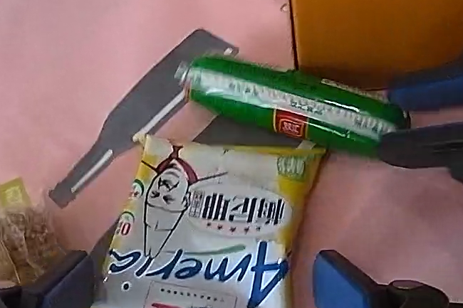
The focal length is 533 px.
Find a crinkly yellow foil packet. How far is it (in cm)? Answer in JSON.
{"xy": [207, 250], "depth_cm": 15.0}
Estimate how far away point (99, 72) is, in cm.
22.1
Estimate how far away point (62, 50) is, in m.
0.234
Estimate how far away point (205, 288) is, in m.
0.145
